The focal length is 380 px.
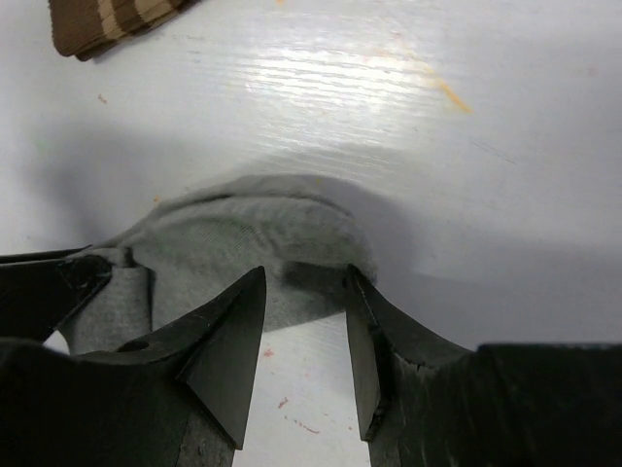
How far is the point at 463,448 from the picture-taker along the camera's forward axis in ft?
0.129

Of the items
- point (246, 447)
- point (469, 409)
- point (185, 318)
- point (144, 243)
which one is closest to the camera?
point (469, 409)

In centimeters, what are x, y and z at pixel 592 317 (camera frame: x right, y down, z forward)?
(8.7, 2.7, 12.0)

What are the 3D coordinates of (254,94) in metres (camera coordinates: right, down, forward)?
(-0.025, -0.054, 0.149)

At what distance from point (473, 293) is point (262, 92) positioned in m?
0.108

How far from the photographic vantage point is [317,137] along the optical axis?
0.469 ft

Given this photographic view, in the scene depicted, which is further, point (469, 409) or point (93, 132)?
point (93, 132)

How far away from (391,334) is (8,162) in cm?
26.3

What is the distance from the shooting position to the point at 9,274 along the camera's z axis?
167mm

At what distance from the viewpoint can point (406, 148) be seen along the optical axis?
0.130 metres

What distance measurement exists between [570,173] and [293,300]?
0.110 meters

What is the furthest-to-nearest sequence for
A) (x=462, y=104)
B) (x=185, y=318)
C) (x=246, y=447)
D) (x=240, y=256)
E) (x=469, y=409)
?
(x=246, y=447) > (x=240, y=256) > (x=462, y=104) > (x=185, y=318) > (x=469, y=409)

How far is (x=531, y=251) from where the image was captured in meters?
0.122

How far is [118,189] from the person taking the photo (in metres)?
0.197

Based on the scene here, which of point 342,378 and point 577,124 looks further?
point 342,378

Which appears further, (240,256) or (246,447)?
(246,447)

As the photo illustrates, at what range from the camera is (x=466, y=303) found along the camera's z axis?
136 millimetres

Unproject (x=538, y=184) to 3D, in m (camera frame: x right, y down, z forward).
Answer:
(0.068, -0.014, 0.116)

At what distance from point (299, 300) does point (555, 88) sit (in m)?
0.117

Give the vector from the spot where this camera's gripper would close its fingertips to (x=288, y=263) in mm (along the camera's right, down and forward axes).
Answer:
(-7, -5, 9)

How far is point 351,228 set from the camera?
143 millimetres

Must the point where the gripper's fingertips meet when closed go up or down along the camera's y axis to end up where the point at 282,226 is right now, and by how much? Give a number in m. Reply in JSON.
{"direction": "up", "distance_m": 0.021}

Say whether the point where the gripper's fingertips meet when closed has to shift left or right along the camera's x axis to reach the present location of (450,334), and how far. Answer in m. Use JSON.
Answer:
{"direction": "right", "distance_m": 0.054}

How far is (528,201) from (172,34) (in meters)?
0.151

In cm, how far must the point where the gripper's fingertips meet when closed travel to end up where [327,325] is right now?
2.8

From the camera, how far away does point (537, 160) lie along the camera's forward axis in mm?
115

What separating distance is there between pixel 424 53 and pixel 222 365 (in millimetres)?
108
